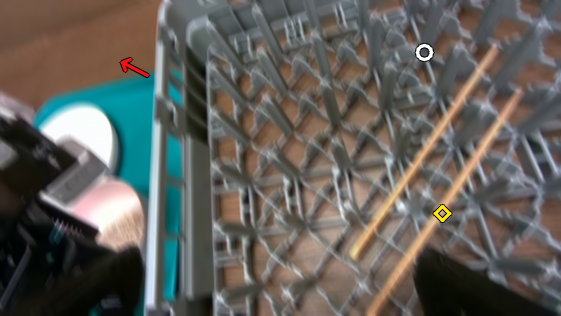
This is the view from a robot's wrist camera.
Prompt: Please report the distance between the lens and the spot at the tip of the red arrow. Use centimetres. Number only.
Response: 47.3

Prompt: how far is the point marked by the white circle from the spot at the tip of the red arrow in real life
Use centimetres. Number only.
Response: 45.3

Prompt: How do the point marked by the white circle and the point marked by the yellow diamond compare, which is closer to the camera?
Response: point marked by the yellow diamond

